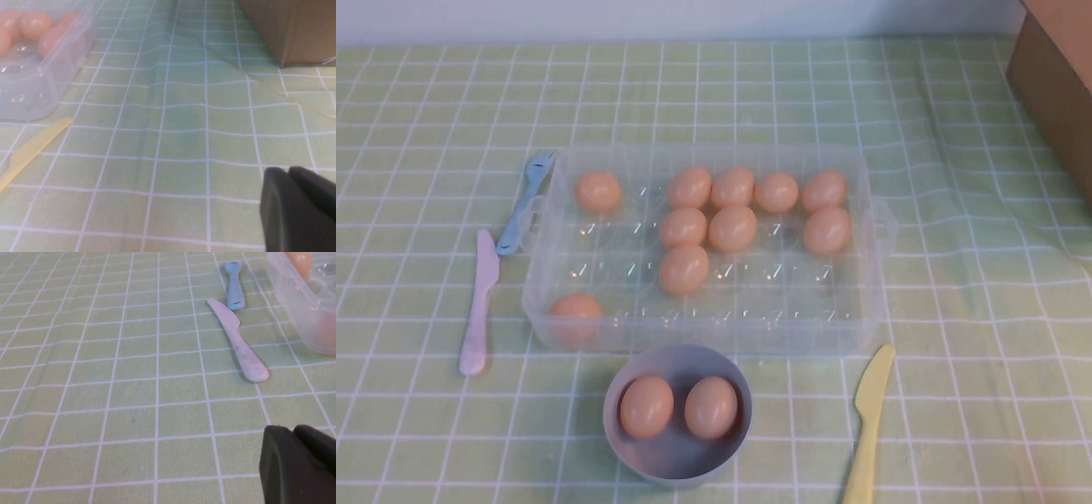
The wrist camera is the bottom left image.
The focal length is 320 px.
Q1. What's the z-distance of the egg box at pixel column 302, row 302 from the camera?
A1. 31.0 cm.

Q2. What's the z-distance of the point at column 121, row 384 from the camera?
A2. 31.2 cm.

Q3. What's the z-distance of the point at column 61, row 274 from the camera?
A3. 51.8 cm.

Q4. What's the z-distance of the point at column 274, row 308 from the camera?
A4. 38.2 cm.

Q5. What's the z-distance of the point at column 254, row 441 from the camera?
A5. 24.9 cm.

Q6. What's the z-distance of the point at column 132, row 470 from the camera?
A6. 24.1 cm.

